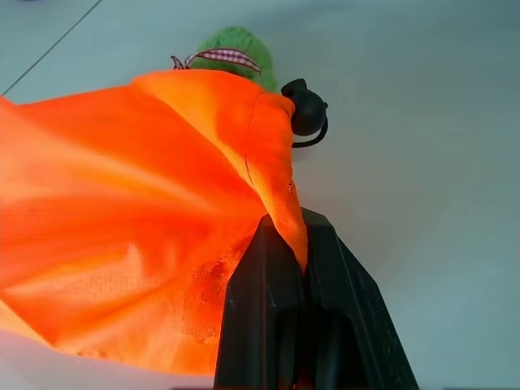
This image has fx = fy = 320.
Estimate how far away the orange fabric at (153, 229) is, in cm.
13.4
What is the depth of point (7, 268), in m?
0.14
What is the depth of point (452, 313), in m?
0.12
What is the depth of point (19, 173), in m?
0.15
